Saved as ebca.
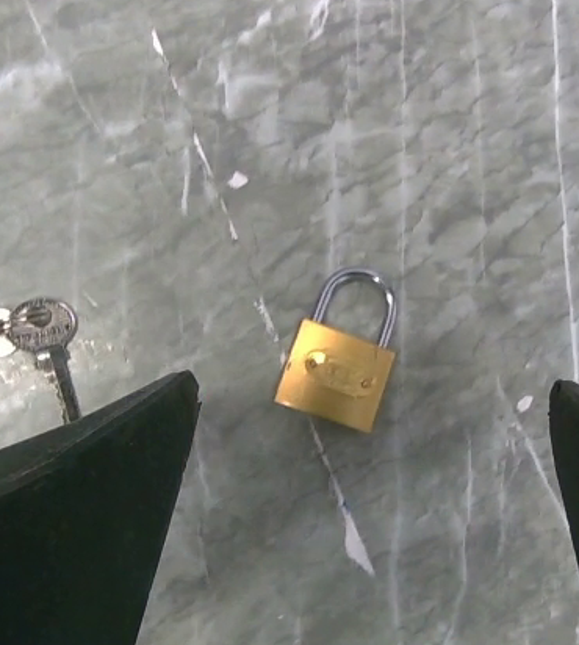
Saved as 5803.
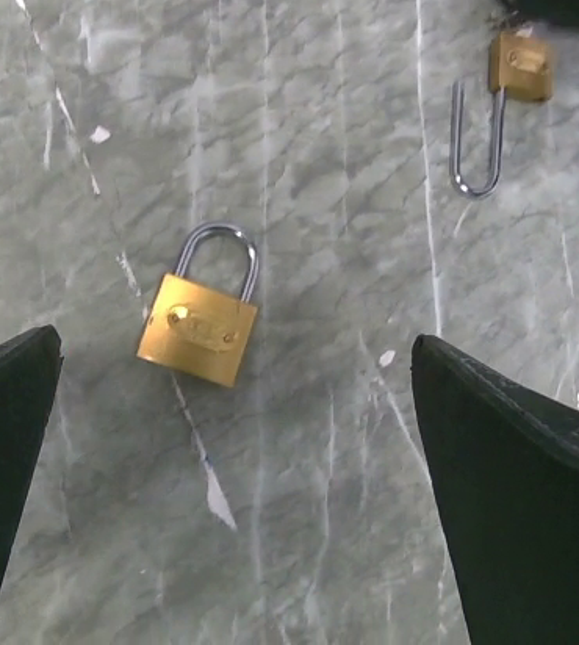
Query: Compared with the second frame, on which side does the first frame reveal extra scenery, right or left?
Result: left
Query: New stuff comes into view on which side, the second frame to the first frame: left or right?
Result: left
